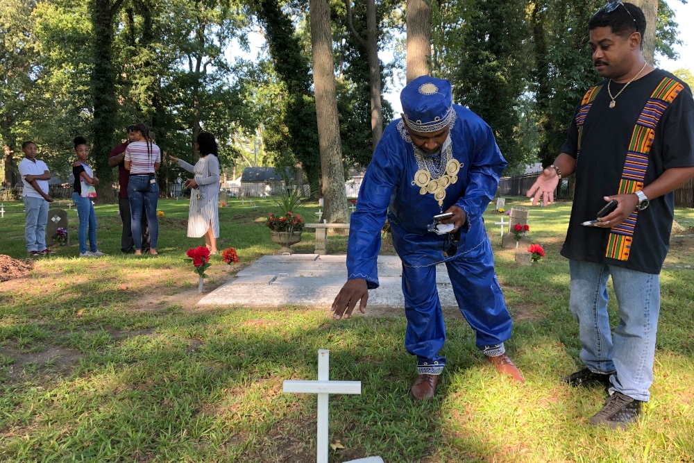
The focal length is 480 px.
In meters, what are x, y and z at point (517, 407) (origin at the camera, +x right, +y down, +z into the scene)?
(0.94, 0.97, 2.63)

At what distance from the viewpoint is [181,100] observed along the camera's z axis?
32.5 metres

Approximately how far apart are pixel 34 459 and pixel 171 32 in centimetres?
3389

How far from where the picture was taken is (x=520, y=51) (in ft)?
85.2

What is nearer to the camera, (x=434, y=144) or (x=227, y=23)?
(x=434, y=144)

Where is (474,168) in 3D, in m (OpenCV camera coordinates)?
(0.71, -0.35, 2.67)

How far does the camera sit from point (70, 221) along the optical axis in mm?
12867

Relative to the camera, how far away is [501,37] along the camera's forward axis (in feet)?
82.3

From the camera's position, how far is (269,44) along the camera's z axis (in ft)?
80.1

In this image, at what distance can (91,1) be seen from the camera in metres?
23.5

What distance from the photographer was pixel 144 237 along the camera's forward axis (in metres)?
7.92

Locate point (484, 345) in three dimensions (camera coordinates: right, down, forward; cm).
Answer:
(86, 71, 298)

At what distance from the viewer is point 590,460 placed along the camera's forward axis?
7.10ft

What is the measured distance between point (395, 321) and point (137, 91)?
29396 mm

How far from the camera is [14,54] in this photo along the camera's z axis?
3625 cm

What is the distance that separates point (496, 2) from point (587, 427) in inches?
1021

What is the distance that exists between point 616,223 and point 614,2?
1.08 metres

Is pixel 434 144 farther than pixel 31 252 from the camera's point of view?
No

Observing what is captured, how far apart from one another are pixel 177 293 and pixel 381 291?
2.28 metres

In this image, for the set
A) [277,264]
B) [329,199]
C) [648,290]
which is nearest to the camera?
[648,290]

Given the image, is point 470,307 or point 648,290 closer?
point 648,290

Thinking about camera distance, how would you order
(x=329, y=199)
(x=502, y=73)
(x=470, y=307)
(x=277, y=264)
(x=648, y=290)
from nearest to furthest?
(x=648, y=290), (x=470, y=307), (x=277, y=264), (x=329, y=199), (x=502, y=73)

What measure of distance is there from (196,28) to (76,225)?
26.0 metres
